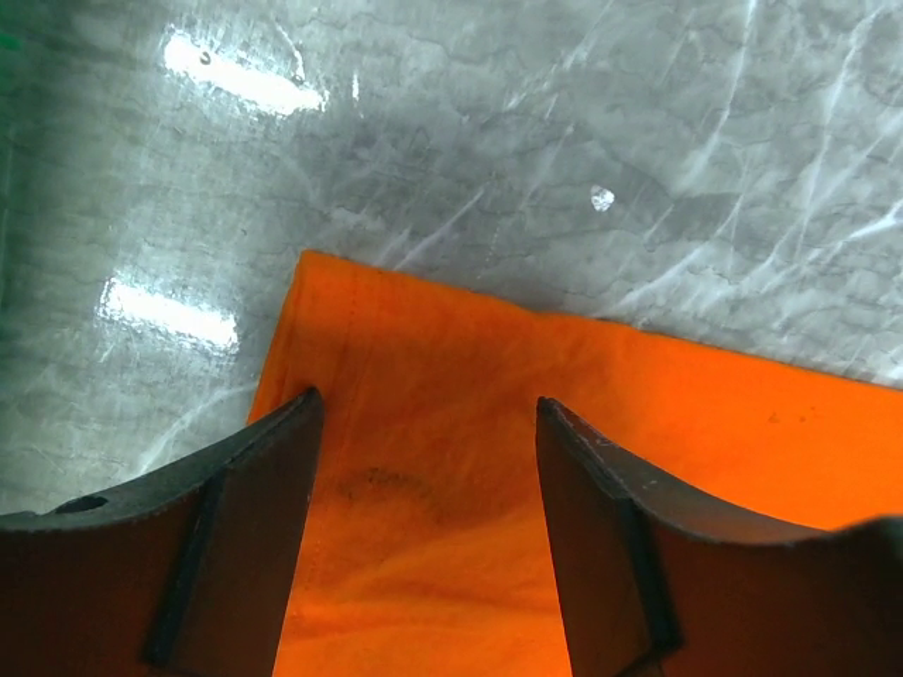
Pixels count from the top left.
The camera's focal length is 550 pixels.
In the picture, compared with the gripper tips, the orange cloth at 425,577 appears lower.
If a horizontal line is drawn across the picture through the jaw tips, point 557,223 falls above it.
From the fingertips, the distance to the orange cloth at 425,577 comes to 64 mm.
